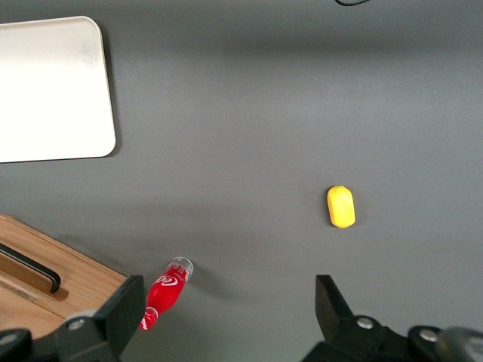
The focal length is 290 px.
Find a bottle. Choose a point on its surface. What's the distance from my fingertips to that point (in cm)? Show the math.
Where the fingertips would meet: pixel (226, 281), depth: about 15.5 cm
Bottle: pixel (164, 292), depth: about 51.0 cm
Forward = object depth - fingertip depth = 51.0 - 15.5 = 35.5 cm
Right of the fingertips: about -13.2 cm
Down from the fingertips: about 14.2 cm
Total distance = sqrt(forward^2 + right^2 + down^2) = sqrt(35.5^2 + (-13.2)^2 + 14.2^2) = 40.4 cm
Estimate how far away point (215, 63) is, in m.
0.547
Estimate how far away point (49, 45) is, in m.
0.565
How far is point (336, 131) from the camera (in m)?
0.551
